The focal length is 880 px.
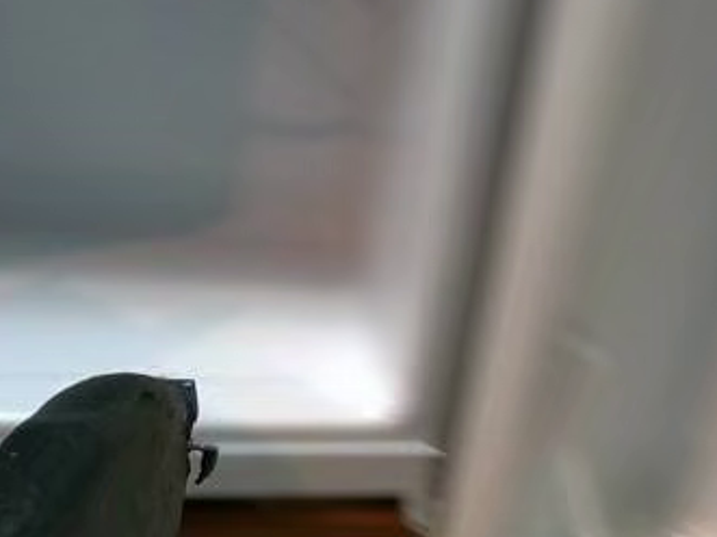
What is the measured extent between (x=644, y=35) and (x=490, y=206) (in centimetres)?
9.7

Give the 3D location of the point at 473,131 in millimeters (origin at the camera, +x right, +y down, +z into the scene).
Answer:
(34, -41, 261)

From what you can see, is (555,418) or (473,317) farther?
(473,317)

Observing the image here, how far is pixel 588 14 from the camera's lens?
0.181 metres

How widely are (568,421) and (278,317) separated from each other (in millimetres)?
206

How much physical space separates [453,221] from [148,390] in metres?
0.195

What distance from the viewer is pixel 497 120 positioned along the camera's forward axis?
0.254 meters

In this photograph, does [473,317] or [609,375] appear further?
[473,317]

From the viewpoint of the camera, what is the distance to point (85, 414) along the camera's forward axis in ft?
0.261

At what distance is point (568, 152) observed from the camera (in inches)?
7.46

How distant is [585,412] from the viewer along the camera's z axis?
20.2 centimetres

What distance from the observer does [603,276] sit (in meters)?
0.193

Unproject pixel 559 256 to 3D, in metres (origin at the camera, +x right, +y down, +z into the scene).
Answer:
(0.046, -0.003, 0.196)

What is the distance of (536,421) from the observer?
0.205 metres

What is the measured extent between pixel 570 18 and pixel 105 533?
0.149 m

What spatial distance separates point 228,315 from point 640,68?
249mm

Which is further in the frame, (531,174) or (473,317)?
(473,317)

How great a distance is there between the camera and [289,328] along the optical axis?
38.2cm

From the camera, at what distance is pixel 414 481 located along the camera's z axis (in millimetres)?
328

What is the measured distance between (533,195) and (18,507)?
150 mm

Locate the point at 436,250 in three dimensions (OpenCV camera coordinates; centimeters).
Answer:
(2.6, -0.6, 28.4)
